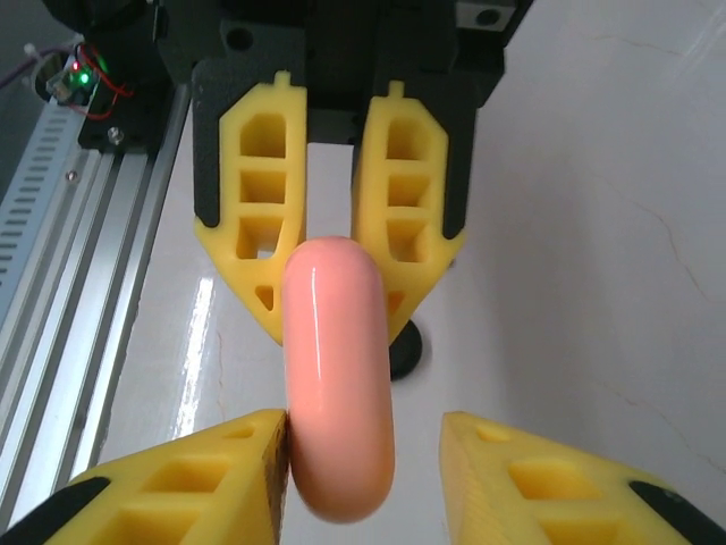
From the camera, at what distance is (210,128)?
0.10 metres

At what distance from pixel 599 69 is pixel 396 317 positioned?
0.44 meters

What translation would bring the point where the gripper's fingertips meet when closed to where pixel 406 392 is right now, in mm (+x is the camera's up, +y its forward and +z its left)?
(-46, 203, -29)

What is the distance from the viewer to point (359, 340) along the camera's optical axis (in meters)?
0.09

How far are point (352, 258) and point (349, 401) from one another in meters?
0.03

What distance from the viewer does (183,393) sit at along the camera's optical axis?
0.975 ft

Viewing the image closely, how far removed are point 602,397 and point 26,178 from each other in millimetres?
481

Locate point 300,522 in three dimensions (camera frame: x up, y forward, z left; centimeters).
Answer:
(-14.9, 26.4, 3.6)

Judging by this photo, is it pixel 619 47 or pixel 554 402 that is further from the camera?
pixel 619 47

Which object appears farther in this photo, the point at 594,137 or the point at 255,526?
the point at 594,137

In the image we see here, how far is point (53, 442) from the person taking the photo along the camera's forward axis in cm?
28.3

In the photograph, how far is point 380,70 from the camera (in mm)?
104

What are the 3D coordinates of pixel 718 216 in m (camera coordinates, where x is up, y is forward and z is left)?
(0.046, 0.358, -0.290)

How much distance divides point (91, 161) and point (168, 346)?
19.1 centimetres

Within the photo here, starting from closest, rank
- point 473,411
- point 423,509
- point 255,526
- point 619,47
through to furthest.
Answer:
point 255,526
point 423,509
point 473,411
point 619,47

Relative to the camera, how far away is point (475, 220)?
35.6cm

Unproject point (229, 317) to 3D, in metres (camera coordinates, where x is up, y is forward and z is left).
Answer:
(-0.032, 0.321, 0.094)

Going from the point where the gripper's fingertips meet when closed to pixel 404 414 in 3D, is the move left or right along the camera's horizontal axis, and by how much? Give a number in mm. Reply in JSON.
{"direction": "right", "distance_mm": 27}

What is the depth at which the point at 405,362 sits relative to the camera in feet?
0.95

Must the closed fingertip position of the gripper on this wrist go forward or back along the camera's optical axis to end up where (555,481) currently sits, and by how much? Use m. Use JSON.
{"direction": "back", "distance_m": 0.024}

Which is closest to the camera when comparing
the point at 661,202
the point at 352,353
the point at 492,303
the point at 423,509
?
the point at 352,353

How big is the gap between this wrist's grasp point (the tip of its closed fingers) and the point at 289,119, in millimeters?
71

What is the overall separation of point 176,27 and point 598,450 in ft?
1.03

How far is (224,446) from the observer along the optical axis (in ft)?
0.24

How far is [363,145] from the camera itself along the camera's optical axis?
0.11 meters

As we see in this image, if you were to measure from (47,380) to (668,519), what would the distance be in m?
0.35
